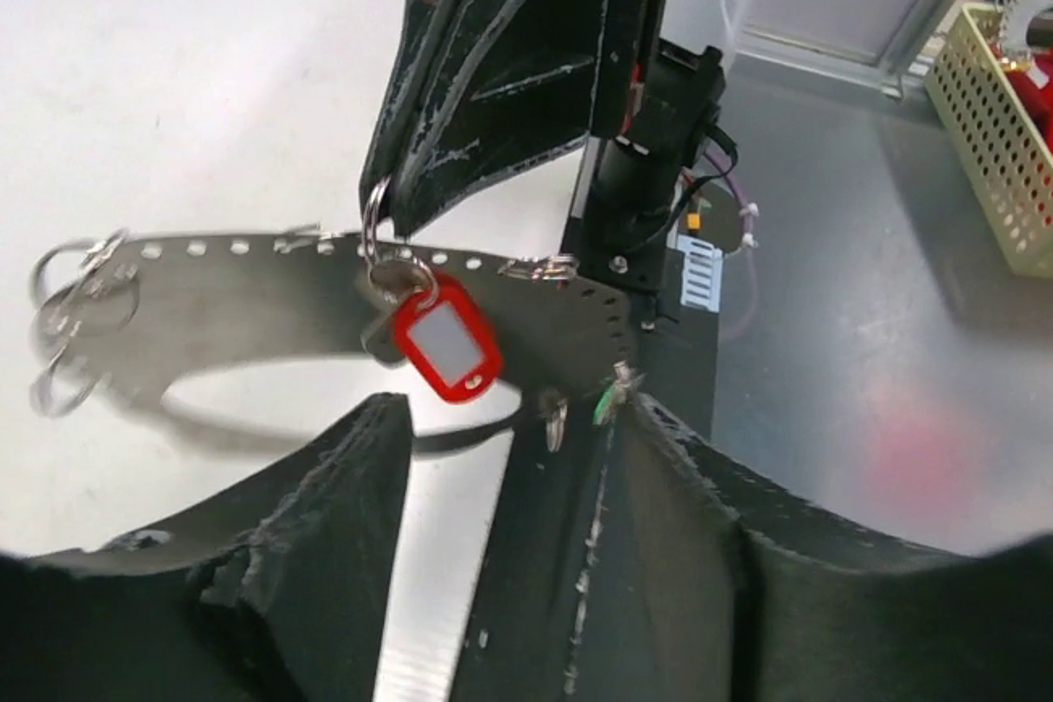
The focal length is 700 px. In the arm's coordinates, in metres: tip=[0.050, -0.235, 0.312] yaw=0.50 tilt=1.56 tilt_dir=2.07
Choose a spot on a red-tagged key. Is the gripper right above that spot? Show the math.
Red-tagged key: pixel (446, 344)
Going straight down, the gripper lands at: (435, 690)
Gap right in the image ≈ -0.016 m
Gap up in the image ≈ 0.023 m
Image right, in the arm's axes = (cos(yaw), sin(yaw)) = (cos(0.50), sin(0.50)) = (0.878, 0.479)
Image up, in the arm's axes = (-sin(yaw), cos(yaw)) = (-0.479, 0.878)
Move = gap right × image right + gap up × image up = -0.016 × (0.878, 0.479) + 0.023 × (-0.479, 0.878) = (-0.025, 0.013) m
Target = tip + move = (0.050, -0.235) + (-0.025, 0.013) = (0.025, -0.222) m
Length of the move = √((-0.025)² + 0.013²) = 0.028 m
Lined up (within 0.02 m)? 0.028 ≥ 0.02, so no
